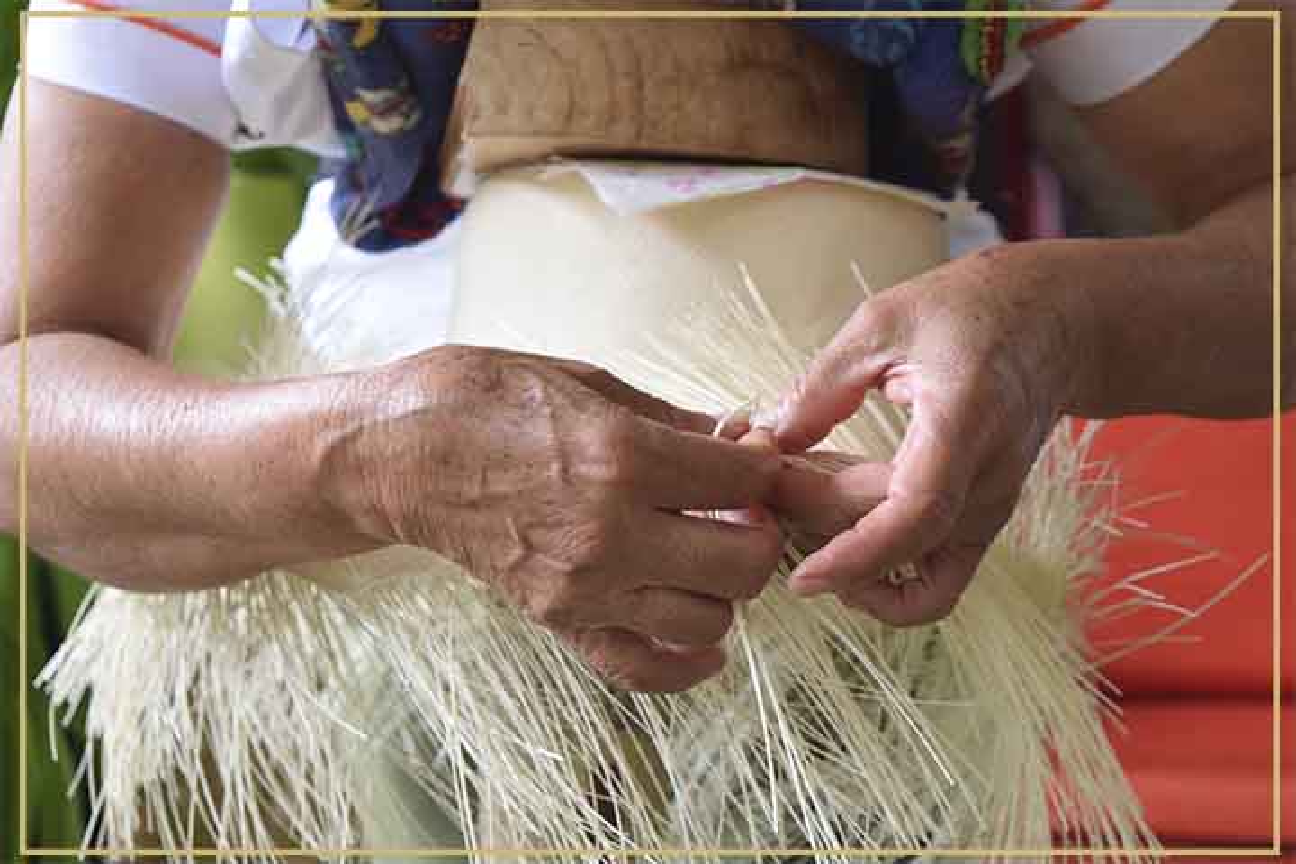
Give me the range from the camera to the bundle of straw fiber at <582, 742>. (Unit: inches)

32.6 in

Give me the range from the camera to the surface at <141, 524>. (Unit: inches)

32.0 in

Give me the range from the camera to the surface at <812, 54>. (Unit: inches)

33.3 in

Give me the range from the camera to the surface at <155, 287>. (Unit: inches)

35.2 in

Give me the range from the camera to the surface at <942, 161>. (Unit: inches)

35.3 in

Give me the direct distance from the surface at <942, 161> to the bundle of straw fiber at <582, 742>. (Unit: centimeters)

25.3 cm

